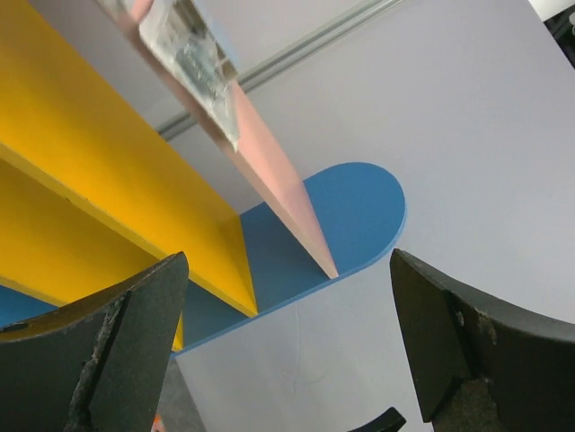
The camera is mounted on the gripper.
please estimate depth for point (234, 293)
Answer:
About 47.1cm.
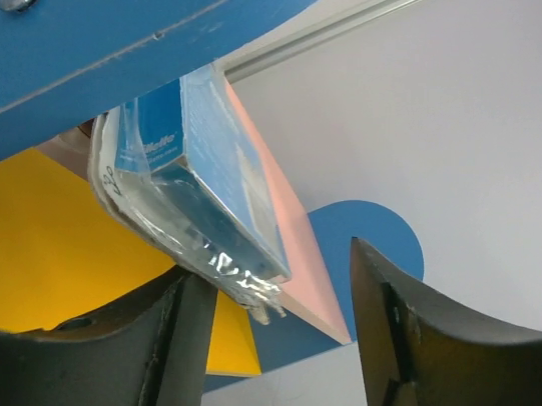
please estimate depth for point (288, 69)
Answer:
About 68.7cm.
